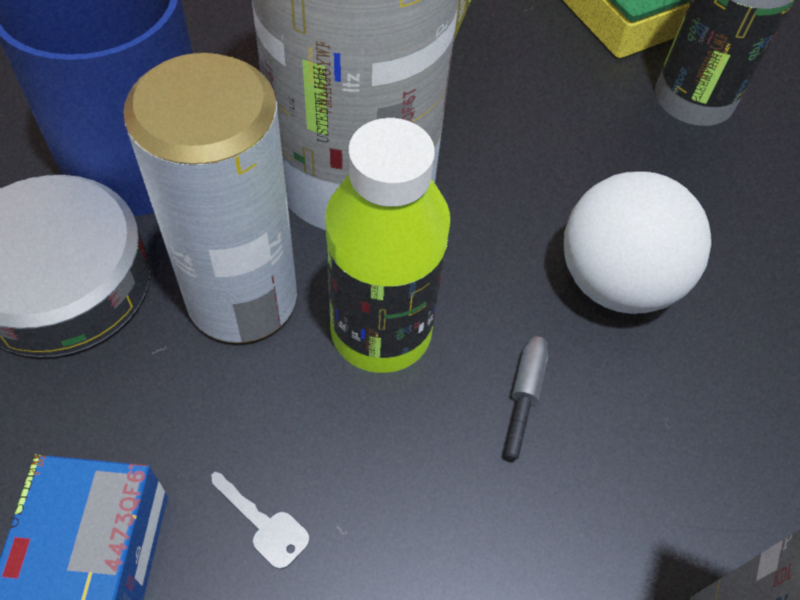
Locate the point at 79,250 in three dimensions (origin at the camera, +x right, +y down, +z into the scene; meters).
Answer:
(-0.144, -0.022, 0.369)

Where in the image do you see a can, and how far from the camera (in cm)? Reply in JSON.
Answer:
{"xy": [217, 190], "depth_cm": 29.0}

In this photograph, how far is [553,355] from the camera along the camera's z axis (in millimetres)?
392

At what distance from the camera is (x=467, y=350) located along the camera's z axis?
39.2 centimetres

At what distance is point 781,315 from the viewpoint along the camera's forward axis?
0.41 m

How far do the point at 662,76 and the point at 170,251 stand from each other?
30.6cm

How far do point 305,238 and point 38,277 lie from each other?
0.420 ft

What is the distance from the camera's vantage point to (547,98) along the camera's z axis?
0.48 m

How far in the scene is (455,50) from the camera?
19.72 inches

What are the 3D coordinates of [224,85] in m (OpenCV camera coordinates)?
(-0.062, -0.076, 0.290)

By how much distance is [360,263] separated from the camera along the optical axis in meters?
0.31

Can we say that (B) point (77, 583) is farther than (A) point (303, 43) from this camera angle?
No

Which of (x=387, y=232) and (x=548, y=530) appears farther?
(x=548, y=530)

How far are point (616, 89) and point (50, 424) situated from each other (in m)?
0.36

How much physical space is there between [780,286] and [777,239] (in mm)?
30

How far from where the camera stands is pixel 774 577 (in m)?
0.26

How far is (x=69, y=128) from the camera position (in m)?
0.37

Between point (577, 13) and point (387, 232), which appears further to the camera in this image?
point (577, 13)
